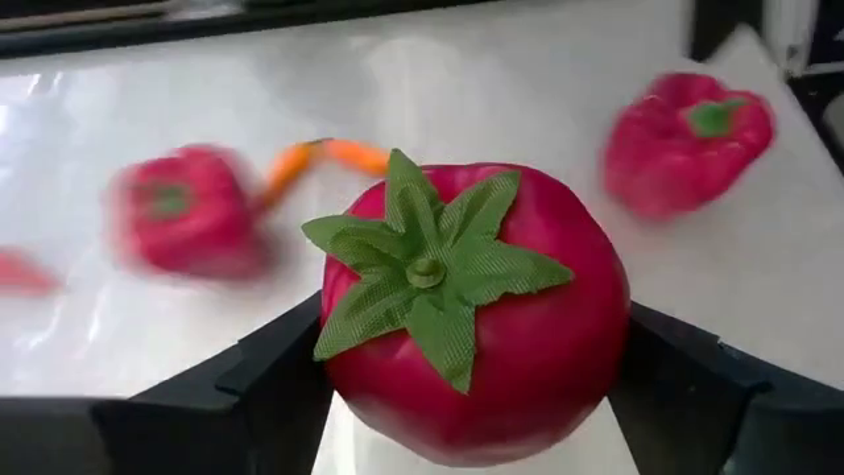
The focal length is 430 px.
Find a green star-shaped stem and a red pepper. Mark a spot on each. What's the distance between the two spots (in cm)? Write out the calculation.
Green star-shaped stem: pixel (431, 263), depth: about 7.7 cm
Red pepper: pixel (690, 136), depth: about 20.0 cm
Offset across the image: about 13.5 cm
Depth offset = 20.0 - 7.7 = 12.3 cm
Distance = sqrt(offset across the image^2 + depth offset^2) = sqrt(13.5^2 + 12.3^2) = 18.3 cm
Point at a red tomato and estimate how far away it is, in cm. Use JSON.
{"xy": [549, 334], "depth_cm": 7.1}
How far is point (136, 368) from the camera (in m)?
0.240
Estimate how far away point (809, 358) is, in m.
0.218
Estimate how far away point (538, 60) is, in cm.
31.8
